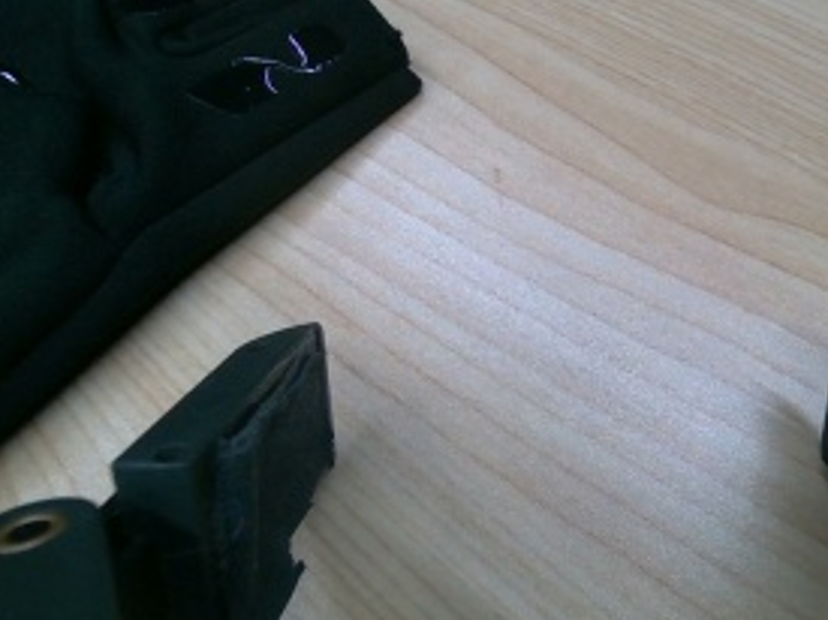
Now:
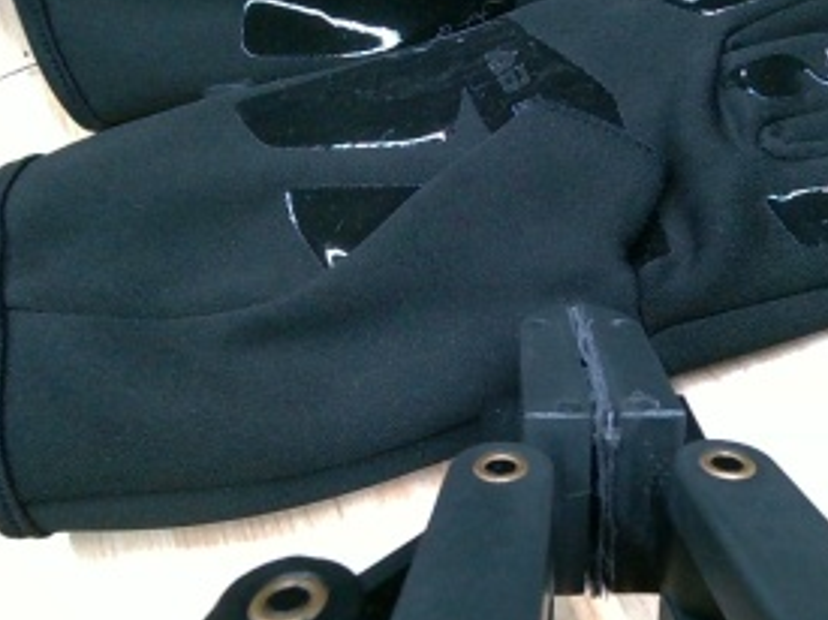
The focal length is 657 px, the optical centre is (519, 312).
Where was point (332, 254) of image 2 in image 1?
out of view
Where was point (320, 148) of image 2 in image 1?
out of view
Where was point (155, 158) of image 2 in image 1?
out of view
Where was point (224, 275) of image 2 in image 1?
out of view
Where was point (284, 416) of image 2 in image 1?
out of view
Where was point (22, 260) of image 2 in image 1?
out of view
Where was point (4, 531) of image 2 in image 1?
out of view
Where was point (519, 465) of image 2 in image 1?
on the gripper
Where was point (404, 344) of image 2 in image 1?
out of view
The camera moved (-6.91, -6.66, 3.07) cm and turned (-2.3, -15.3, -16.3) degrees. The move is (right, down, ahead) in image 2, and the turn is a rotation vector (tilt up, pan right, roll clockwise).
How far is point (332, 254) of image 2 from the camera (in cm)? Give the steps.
In image 1: out of view, so can't triangulate
Depth by eye: about 12.0 cm
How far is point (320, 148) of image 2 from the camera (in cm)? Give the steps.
In image 1: out of view, so can't triangulate
Depth by eye: about 13.3 cm
